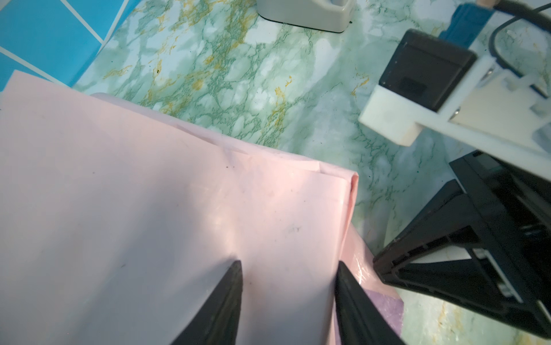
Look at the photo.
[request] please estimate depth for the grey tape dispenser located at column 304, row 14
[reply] around 0.221 m
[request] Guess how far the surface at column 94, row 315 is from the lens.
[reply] around 0.093 m
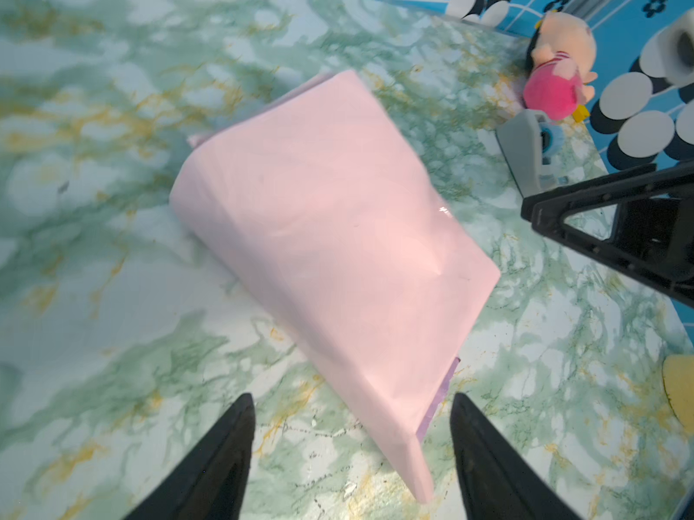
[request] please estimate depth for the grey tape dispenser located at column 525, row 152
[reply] around 0.392 m
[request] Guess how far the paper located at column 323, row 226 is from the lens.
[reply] around 0.185 m
